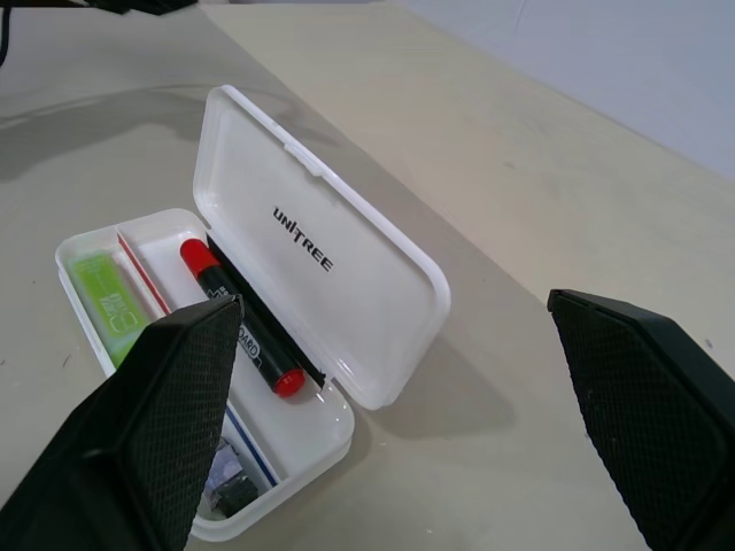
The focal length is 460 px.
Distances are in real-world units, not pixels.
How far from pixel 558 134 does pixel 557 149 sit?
0.043m

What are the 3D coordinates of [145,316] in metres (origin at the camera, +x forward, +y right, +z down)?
(0.261, -0.125, 0.024)

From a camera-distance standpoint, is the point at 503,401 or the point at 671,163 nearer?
the point at 503,401

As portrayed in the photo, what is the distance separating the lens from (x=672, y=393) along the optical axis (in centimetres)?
6.3

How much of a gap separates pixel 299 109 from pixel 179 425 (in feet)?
1.497

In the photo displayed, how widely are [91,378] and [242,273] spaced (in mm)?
101

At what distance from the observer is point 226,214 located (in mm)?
309

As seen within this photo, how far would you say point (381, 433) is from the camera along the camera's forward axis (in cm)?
23.8

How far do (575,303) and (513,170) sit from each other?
411 millimetres

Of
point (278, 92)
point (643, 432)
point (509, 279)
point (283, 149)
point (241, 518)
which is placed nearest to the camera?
point (643, 432)

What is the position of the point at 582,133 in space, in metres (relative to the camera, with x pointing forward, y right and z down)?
(0.566, 0.281, -0.179)

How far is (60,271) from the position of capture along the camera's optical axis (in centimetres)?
26.6

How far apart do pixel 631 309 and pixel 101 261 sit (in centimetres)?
28.4

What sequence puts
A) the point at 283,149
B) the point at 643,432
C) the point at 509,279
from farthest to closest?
the point at 509,279
the point at 283,149
the point at 643,432

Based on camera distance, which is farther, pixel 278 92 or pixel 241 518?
pixel 278 92

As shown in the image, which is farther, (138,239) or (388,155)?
(388,155)

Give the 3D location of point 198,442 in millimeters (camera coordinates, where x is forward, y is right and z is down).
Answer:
(74, -27, 28)

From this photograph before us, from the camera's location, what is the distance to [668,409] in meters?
0.064

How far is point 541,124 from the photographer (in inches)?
22.24

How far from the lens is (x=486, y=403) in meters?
0.253

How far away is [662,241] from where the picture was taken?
419 millimetres

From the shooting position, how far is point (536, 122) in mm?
566
